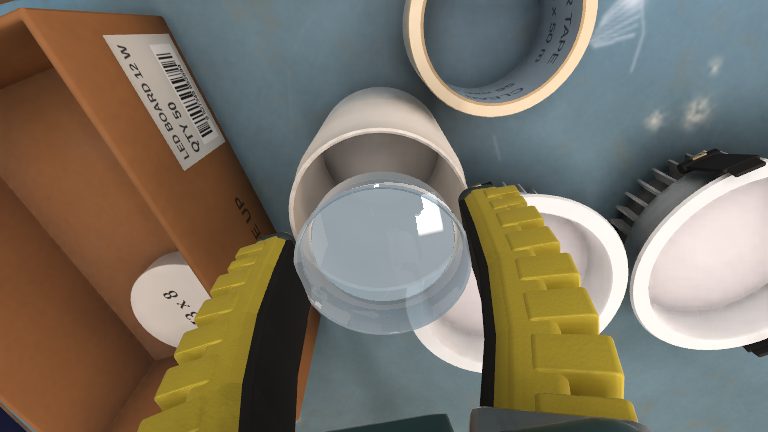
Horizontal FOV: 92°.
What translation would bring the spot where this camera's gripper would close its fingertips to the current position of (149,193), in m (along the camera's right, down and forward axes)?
(-0.108, -0.023, 0.034)

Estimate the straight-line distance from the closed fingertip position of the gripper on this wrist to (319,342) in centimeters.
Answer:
24.0

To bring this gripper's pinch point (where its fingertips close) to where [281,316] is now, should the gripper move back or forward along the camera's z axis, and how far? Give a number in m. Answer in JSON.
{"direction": "back", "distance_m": 0.029}

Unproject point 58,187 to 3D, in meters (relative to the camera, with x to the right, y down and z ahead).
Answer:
(-0.238, -0.021, 0.274)

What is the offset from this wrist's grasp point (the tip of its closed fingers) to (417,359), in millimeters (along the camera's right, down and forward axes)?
(33, 125, 218)

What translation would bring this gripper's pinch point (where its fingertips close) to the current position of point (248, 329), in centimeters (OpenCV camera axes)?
(-3.4, 1.6, -4.5)

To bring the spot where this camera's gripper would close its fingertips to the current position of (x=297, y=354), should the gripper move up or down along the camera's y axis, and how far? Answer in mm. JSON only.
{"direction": "down", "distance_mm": 30}

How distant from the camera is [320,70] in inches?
9.56

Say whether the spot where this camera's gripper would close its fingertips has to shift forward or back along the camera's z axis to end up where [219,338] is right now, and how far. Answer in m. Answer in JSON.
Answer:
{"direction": "back", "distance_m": 0.048}

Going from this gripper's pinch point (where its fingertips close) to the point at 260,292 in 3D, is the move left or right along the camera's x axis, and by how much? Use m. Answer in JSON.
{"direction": "left", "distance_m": 0.035}

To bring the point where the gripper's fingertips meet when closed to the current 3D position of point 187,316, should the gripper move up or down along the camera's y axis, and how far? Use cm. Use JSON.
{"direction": "down", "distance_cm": 6.8}

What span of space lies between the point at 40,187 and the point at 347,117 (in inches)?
10.09

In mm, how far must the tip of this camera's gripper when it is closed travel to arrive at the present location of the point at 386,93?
117

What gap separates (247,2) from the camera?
0.23 m

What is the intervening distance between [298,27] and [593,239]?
22.8 cm

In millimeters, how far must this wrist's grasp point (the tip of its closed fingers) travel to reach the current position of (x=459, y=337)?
177

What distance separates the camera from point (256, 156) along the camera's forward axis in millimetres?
268

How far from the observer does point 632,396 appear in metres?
0.38

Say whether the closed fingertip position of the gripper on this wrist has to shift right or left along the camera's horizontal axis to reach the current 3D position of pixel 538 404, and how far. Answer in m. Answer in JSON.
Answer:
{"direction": "right", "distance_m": 0.024}

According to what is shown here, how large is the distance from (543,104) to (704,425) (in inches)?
16.22
